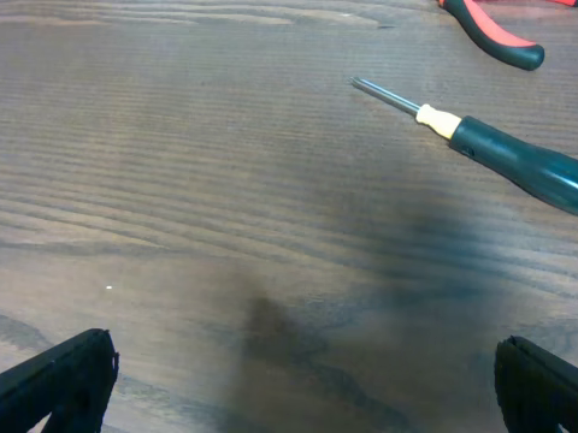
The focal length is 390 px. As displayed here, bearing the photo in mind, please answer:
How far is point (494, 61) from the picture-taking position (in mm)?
231

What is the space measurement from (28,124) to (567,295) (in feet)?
1.101

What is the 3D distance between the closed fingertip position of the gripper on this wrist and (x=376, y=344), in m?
0.084

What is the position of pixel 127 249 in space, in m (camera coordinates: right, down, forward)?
(-0.087, 0.018, 0.214)

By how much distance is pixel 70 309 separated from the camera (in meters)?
0.203

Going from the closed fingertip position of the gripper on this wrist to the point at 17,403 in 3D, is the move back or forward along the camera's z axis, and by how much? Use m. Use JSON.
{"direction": "back", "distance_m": 0.028}

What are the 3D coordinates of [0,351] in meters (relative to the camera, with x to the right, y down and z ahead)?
(-0.143, 0.067, 0.199)

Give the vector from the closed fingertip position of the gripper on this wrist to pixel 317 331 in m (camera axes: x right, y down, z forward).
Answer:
(0.009, 0.018, 0.081)

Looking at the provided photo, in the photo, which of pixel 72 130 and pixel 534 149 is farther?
pixel 72 130

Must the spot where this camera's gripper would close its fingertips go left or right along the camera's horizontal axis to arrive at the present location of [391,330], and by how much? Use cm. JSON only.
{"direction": "right", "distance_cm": 4.2}

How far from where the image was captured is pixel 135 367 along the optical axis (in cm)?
18.3

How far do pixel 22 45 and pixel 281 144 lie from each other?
24.9 cm

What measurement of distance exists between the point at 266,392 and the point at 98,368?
94 millimetres

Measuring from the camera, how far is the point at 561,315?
160mm

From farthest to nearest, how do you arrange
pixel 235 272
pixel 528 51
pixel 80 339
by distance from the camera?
pixel 528 51
pixel 235 272
pixel 80 339

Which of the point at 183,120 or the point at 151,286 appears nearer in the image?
the point at 151,286

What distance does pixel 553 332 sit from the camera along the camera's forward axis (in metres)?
0.158

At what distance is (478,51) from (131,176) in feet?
0.743

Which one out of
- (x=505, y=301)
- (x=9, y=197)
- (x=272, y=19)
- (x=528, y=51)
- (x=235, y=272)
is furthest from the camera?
(x=272, y=19)

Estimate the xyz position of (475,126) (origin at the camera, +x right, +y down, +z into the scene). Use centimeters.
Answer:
(9.6, -4.6, 19.6)

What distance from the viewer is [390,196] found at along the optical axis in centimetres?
20.1

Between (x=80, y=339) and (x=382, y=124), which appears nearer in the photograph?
(x=80, y=339)

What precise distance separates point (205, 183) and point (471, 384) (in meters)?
0.166

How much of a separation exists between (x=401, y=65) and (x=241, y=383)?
0.204 metres

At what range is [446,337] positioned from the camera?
0.165 m

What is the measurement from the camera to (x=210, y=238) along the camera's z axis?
20.8 cm

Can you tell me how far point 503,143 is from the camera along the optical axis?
18.8 centimetres
